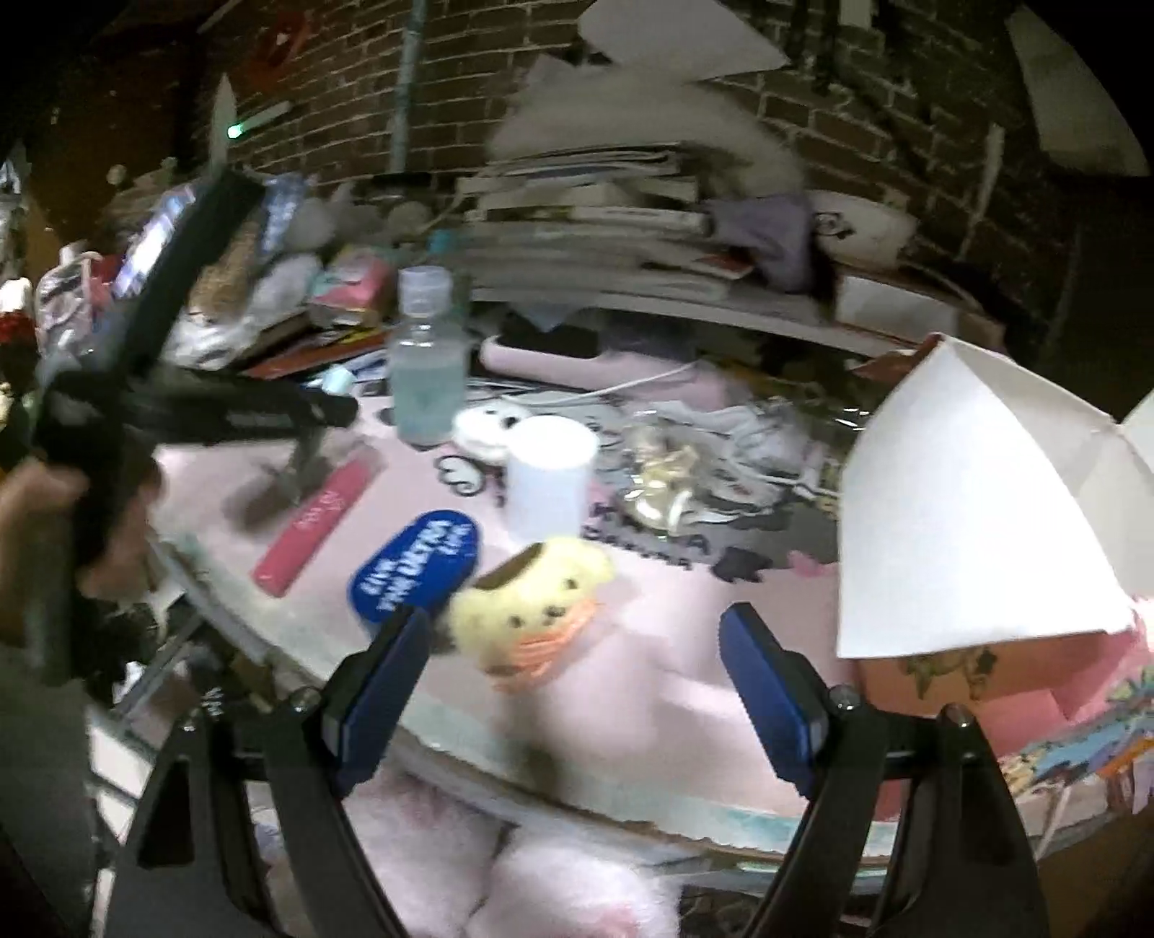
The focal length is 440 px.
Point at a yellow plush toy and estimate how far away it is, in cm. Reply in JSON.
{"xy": [514, 620], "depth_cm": 15.1}
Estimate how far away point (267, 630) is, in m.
0.15
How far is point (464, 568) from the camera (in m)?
0.17
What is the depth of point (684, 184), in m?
0.35
